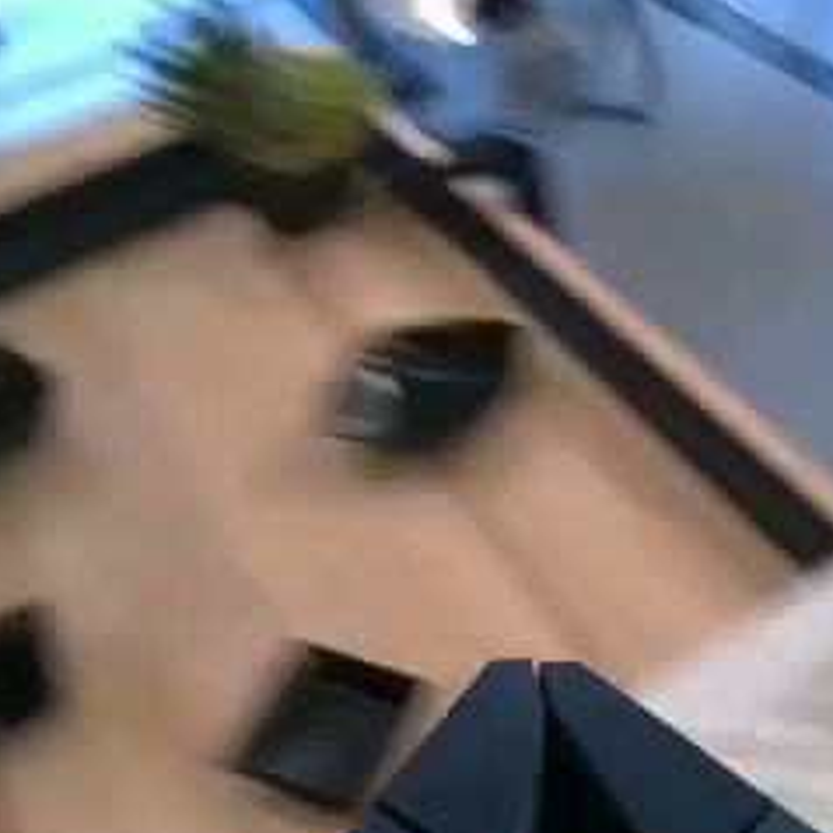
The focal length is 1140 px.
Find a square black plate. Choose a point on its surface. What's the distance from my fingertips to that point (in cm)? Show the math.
Where the fingertips would meet: at (551, 700), depth ≈ 10.9 cm
Square black plate: at (323, 736), depth ≈ 43.9 cm
Forward = object depth − fingertip depth = 43.9 − 10.9 = 33.0 cm
Right of the fingertips ≈ -5.6 cm
Down from the fingertips ≈ 7.0 cm
Distance = √(forward² + right² + down²) = √(33.0² + (-5.6)² + 7.0²) = 34.2 cm
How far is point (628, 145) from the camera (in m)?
2.267
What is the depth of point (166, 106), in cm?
64.3
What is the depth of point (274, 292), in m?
0.648
